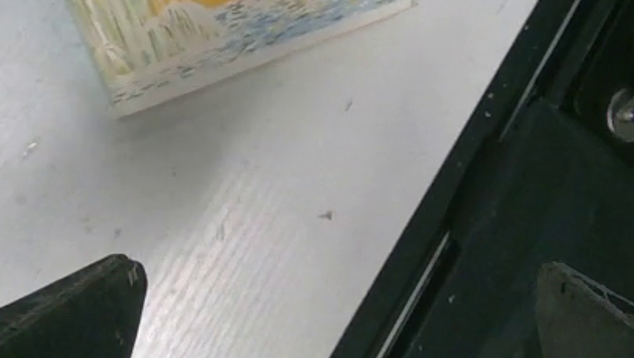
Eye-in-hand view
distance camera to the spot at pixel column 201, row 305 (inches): 11.4
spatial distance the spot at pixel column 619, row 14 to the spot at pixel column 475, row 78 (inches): 3.7
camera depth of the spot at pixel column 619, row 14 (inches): 13.8
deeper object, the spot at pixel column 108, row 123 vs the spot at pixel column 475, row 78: spot at pixel column 475, row 78
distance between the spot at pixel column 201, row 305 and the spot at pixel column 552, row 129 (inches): 7.9
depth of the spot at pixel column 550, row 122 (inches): 13.7
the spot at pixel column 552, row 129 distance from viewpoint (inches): 13.7
